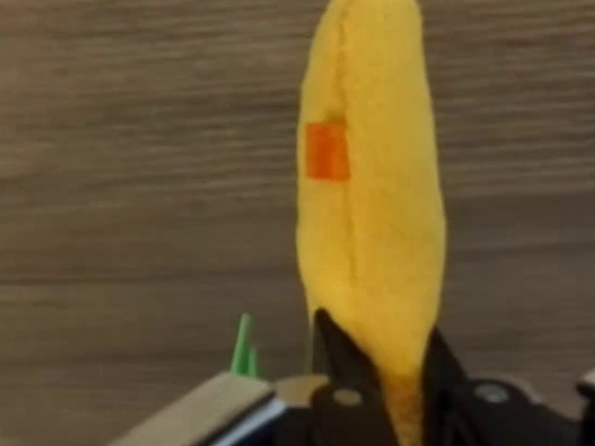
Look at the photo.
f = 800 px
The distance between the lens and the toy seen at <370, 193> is 14 cm.
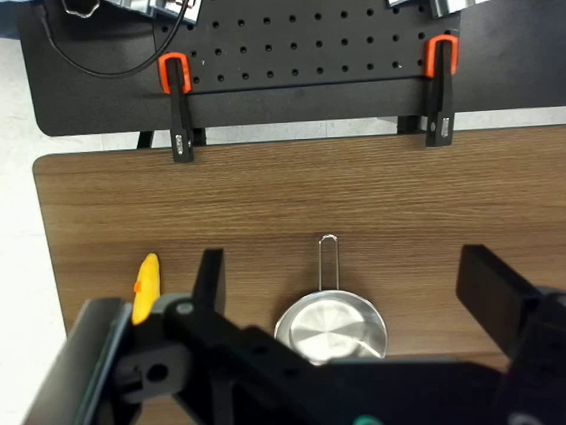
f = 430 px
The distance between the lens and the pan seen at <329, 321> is 53 cm.
